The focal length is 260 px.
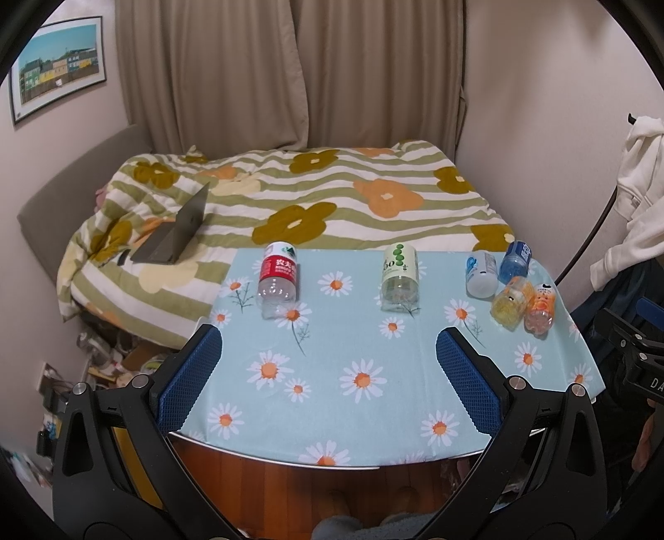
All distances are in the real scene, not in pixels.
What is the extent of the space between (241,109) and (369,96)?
76.9cm

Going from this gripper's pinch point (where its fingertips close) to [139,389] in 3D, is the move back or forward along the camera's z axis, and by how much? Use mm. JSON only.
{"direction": "back", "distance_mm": 74}

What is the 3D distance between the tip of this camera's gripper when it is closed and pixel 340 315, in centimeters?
28.2

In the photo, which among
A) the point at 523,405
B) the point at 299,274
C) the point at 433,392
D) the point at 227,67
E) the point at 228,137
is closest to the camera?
the point at 523,405

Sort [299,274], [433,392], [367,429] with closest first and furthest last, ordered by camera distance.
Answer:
[367,429]
[433,392]
[299,274]

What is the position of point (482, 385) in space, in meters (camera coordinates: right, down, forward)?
(0.052, 0.044, 0.067)

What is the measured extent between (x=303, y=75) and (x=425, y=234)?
44.91 inches

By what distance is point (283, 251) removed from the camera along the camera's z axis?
43.4 cm

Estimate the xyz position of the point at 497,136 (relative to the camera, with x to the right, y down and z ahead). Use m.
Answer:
(0.821, -0.583, 0.964)

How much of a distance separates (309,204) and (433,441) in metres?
0.867

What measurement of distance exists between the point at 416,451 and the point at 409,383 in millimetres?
101

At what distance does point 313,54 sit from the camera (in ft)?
3.608

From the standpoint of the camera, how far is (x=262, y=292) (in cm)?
37.8

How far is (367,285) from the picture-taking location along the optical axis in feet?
1.468

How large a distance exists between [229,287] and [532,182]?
1126mm

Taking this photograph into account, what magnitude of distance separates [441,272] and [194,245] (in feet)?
2.682

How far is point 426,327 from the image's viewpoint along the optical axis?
378 mm

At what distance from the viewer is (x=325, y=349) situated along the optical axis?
0.361 metres

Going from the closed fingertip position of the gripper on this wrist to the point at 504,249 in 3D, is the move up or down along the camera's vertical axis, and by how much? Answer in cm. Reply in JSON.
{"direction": "up", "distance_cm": 4.9}

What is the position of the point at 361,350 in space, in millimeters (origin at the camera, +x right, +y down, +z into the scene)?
(45, 141, 357)

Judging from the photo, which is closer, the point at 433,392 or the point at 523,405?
the point at 523,405

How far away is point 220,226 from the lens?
3.006 feet

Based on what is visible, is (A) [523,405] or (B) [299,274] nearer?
(A) [523,405]

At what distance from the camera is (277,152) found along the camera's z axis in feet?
4.552

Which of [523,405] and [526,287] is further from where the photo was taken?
[526,287]

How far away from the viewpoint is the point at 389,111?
142.2 centimetres

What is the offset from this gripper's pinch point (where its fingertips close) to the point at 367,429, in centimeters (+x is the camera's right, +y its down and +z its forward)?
(4.7, 18.6, 13.6)
